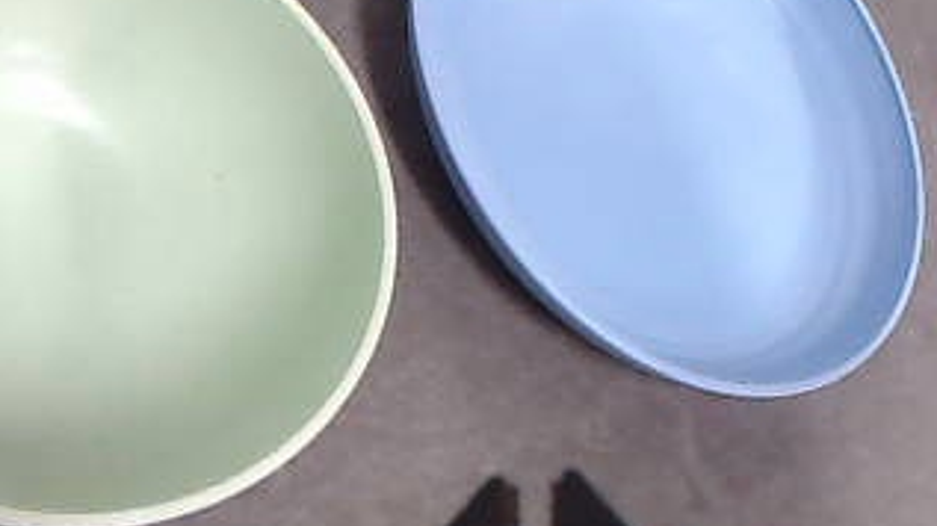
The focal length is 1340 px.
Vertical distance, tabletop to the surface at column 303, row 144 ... 1.2 in.
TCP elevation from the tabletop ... 7.7 in.
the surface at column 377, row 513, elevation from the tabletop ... 0.0 in.
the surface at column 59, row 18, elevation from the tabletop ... 0.8 in.
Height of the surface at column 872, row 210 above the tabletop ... 0.6 in.
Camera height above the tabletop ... 11.7 in.
